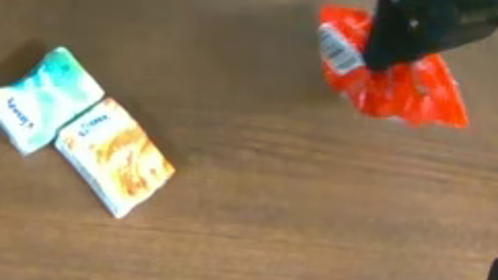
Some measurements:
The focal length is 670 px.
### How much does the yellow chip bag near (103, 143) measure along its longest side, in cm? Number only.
7.6

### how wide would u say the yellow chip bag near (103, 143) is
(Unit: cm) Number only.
5.4

